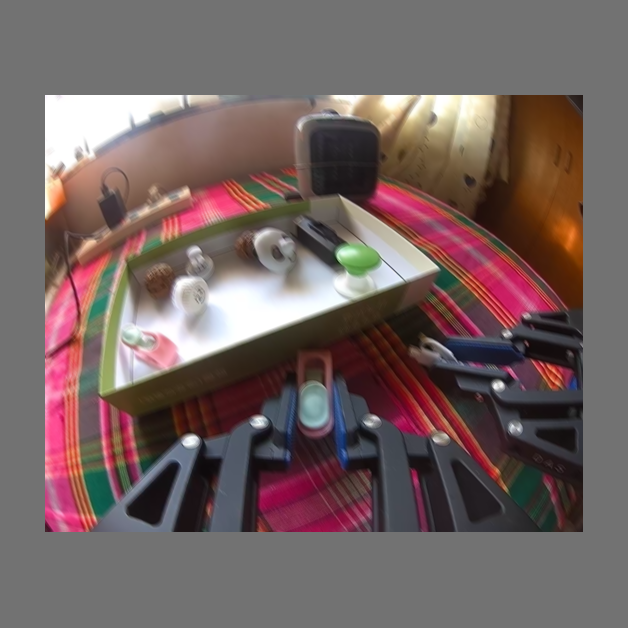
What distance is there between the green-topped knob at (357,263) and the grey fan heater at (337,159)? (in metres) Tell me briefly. Somewhere around 0.183 m.
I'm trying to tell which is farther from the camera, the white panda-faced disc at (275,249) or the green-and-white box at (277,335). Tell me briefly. That's the white panda-faced disc.
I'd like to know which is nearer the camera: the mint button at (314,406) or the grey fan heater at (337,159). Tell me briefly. The mint button sits closer.
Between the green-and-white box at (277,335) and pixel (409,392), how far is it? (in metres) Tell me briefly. About 0.086 m apart.
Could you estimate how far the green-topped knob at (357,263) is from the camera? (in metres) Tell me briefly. 0.151 m, roughly.
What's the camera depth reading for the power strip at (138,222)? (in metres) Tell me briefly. It's 0.271 m away.
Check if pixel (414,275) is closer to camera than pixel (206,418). No.
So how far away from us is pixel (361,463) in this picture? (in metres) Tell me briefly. 0.063 m, roughly.
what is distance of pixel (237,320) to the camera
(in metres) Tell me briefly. Maybe 0.155 m.
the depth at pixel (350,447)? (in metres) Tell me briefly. About 0.068 m from the camera.
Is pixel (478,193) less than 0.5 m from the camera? No.
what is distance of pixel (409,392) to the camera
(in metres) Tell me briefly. Pixel (409,392) sits about 0.123 m away.
